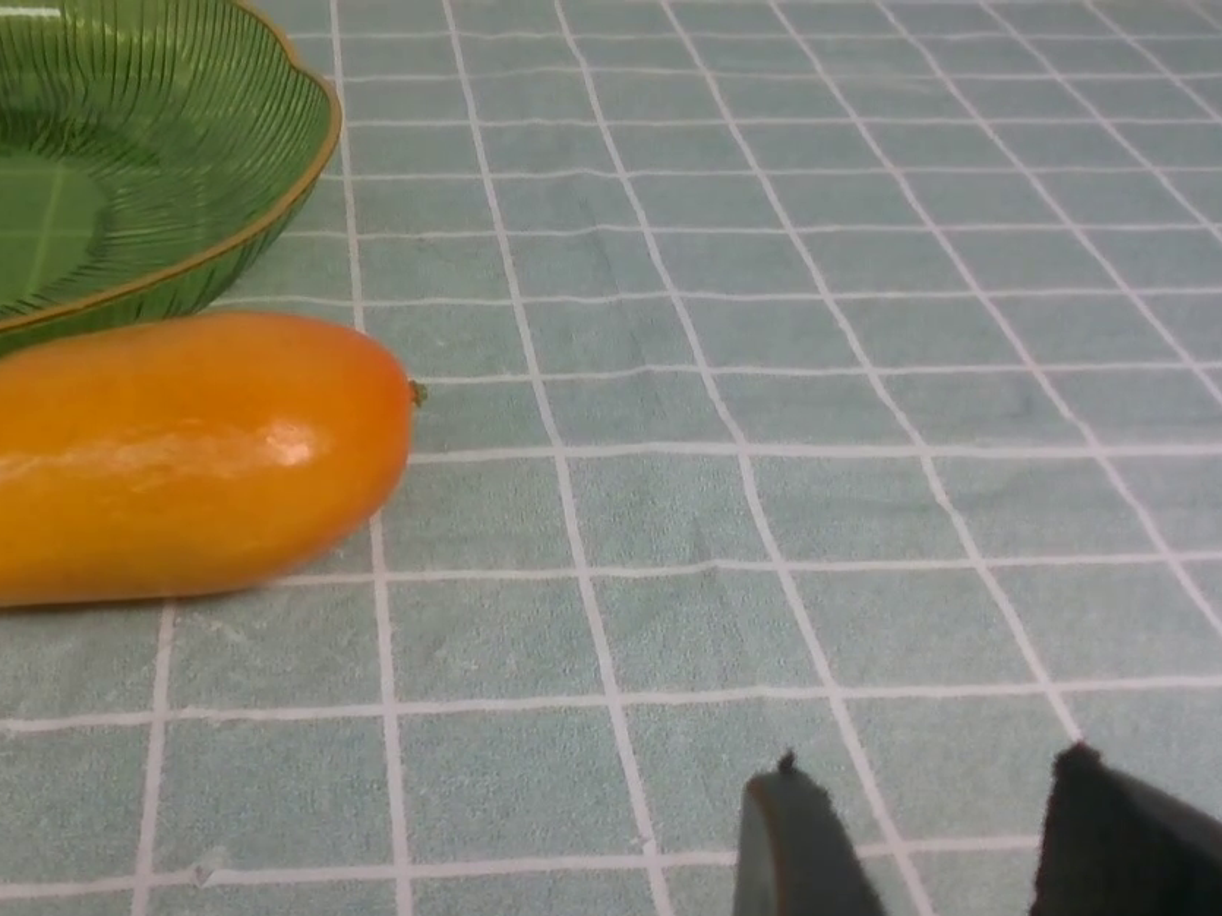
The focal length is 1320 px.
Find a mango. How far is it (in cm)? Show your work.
Location: (129, 463)
Edges: (120, 330), (141, 599)
Apparent size = √((141 − 120)² + (599 − 330)²) = 270 px
Real size ≈ 5.8 cm
Distance = focal length × real size / apparent size = 1320 × 5.8 / 270 = 28.4 cm
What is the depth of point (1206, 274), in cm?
41.4
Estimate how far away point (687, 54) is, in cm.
53.1
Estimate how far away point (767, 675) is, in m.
0.29
